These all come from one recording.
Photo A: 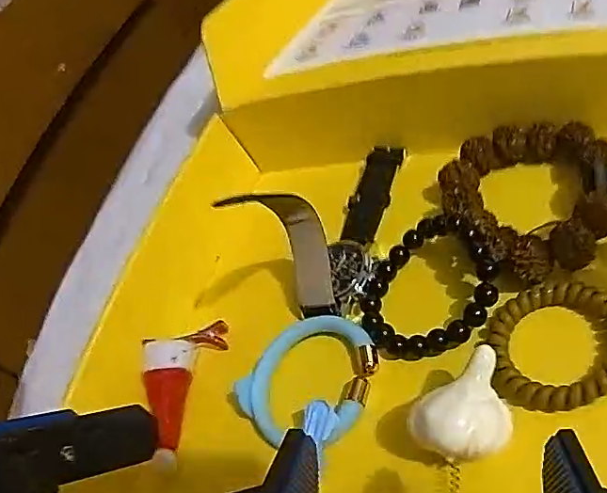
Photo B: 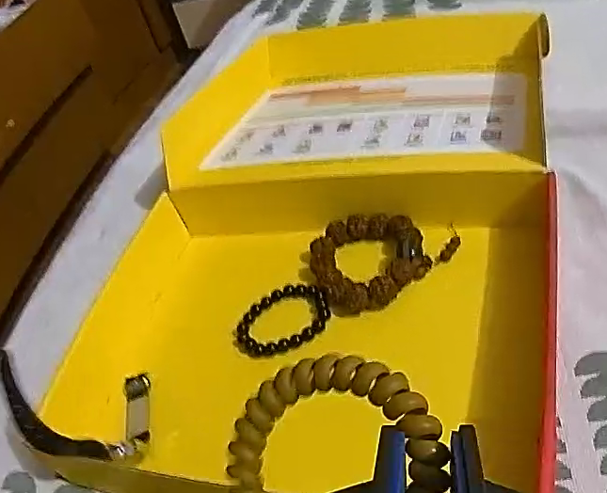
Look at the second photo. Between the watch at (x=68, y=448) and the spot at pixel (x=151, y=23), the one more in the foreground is the watch at (x=68, y=448).
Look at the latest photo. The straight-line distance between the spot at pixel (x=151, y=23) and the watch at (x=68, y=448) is 1.660 m.
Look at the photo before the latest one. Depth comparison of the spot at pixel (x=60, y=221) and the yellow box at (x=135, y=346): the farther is the spot at pixel (x=60, y=221).
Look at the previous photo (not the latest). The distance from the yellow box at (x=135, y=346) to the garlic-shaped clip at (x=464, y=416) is 0.186 m.
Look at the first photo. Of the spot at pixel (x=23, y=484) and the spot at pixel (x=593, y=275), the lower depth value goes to the spot at pixel (x=23, y=484).
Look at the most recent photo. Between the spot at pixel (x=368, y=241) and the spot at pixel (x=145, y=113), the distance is 1.435 m.
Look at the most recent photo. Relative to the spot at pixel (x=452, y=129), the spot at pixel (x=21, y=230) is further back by 0.716 m.
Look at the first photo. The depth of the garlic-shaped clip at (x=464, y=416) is 0.178 m.
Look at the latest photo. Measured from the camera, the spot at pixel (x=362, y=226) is 0.451 m away.
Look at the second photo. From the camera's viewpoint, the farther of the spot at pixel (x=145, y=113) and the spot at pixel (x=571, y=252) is the spot at pixel (x=145, y=113).
